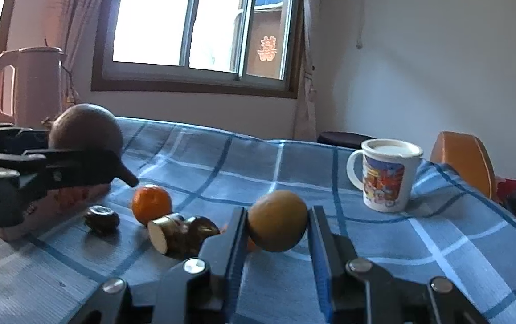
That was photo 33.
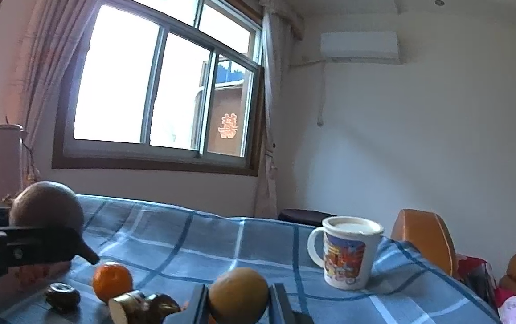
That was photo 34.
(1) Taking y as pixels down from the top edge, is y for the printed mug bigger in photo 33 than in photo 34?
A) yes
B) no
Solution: B
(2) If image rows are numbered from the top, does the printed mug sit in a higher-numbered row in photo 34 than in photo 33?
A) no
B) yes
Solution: B
